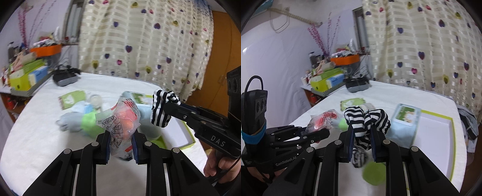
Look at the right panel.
camera-to-striped cloth at (366, 119) distance ... 11.1 cm
viewer distance to the light blue pack at (402, 132) ... 21.9 cm
the green ball at (374, 173) camera range ... 14.0 cm
the green card at (352, 102) observed depth ... 42.2 cm
the bag at (322, 120) camera range ... 14.7 cm
closer to camera (pixel (308, 126) vs pixel (406, 81)) ... pixel (308, 126)
pixel (336, 102) z-depth ... 50.5 cm
